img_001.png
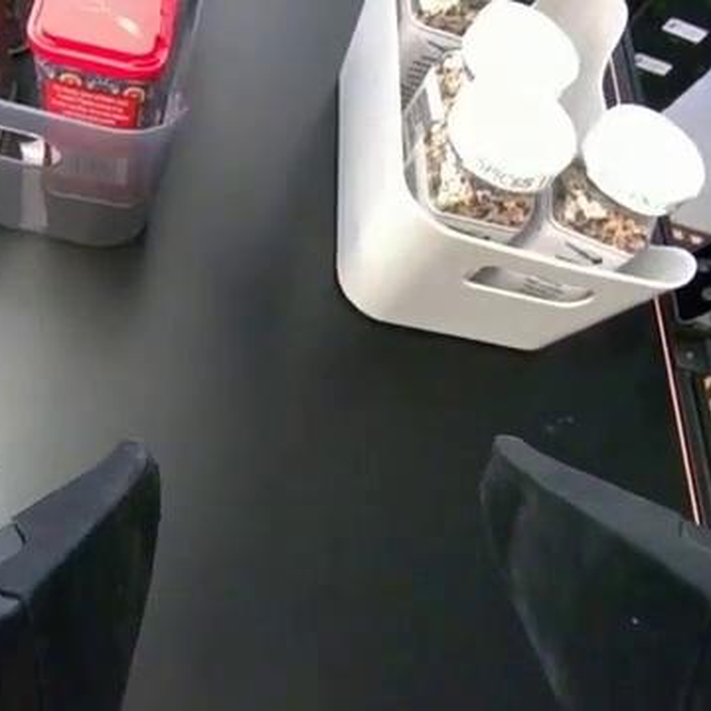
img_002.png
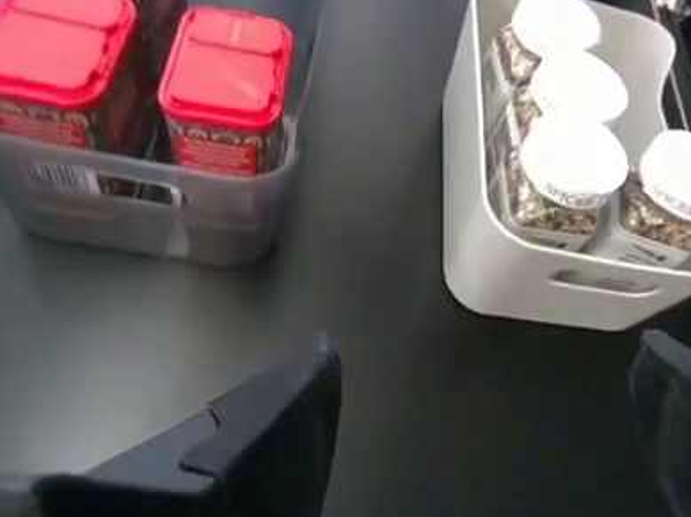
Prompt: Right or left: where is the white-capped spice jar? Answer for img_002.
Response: Right.

